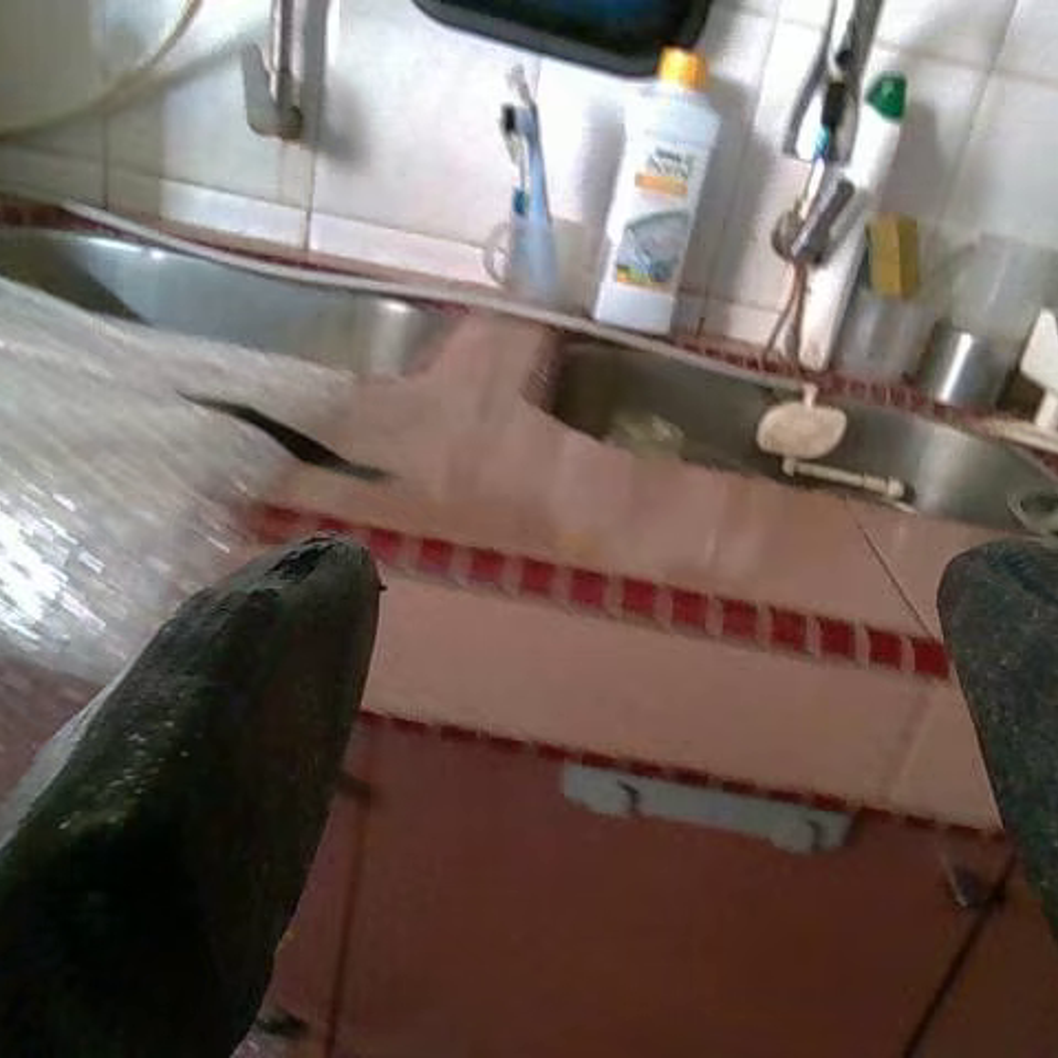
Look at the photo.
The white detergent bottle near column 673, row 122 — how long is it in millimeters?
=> About 225 mm.
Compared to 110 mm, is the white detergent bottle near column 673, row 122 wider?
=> No.
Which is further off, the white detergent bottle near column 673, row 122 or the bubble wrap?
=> The white detergent bottle.
